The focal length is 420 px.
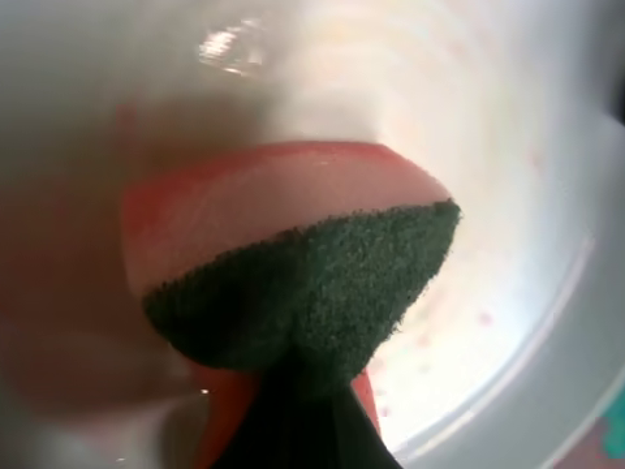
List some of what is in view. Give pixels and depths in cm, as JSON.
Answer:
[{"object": "pink sponge", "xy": [304, 282], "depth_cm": 7.1}]

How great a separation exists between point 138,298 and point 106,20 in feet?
0.169

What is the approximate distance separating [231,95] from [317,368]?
53 millimetres

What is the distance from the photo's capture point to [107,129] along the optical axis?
75 millimetres

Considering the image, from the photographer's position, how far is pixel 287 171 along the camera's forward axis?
0.269 feet

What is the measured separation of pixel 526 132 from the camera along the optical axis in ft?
0.353

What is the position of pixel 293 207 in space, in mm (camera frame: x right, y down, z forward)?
(-3, -5, 77)

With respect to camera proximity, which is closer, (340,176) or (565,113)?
(340,176)

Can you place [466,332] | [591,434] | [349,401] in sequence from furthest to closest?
[591,434] → [466,332] → [349,401]

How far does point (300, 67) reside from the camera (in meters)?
0.083

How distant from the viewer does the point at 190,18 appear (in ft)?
0.247

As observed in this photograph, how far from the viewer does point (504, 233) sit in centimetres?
11.6

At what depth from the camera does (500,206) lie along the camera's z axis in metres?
0.112

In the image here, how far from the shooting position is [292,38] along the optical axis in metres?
0.081

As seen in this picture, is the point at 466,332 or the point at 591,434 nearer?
the point at 466,332

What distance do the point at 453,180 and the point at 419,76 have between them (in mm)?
26

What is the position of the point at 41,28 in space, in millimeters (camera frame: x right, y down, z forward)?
(-45, -34, 68)
